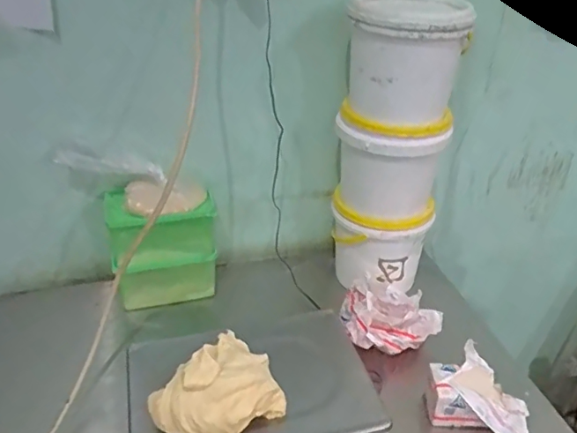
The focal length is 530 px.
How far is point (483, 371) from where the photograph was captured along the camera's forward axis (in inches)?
31.98

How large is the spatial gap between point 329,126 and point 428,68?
298mm

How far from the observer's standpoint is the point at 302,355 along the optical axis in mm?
779

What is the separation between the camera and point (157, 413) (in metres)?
0.63

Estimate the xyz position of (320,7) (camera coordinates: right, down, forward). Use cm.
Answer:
(5.7, -37.9, 94.3)

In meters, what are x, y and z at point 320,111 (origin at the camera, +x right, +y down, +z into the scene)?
(0.064, -0.213, 1.059)

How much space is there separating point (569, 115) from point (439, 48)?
0.58 m

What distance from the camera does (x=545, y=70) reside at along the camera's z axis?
1.13 metres

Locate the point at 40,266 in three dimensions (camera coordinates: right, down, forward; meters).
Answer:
(-0.489, 0.098, 1.056)

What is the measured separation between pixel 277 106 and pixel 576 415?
5.104 ft

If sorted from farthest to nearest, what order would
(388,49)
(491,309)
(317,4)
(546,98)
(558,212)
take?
(491,309), (558,212), (546,98), (317,4), (388,49)

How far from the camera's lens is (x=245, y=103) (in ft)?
3.36

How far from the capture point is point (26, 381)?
3.894ft

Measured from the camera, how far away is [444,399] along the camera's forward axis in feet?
2.56

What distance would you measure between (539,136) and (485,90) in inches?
8.25

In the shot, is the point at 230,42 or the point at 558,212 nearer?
the point at 230,42

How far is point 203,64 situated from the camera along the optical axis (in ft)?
3.09

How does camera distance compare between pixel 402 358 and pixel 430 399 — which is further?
pixel 402 358

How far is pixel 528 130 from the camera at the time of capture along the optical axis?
3.891 feet

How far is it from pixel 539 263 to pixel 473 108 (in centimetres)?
55.0

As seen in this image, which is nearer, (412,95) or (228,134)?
(412,95)

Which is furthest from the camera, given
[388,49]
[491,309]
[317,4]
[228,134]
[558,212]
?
[491,309]

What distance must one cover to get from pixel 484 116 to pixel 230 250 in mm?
635
